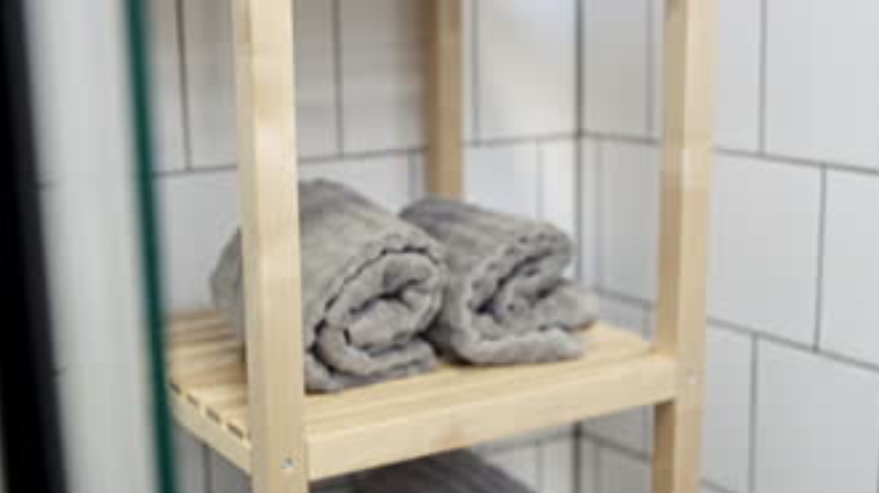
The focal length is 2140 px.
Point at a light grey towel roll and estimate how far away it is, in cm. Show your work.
Position in the image: (352, 289)
Opposite edges: (238, 233), (432, 353)
Apparent span = sqrt((432 - 238)^2 + (353 - 233)^2) = 228 px
Actual span: about 17.0 cm
Depth = focal length * actual span / apparent span = 2140 * 17.0 / 228 = 159.6 cm
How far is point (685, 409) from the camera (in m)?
1.663
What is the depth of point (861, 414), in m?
1.694
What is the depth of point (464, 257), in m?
1.649
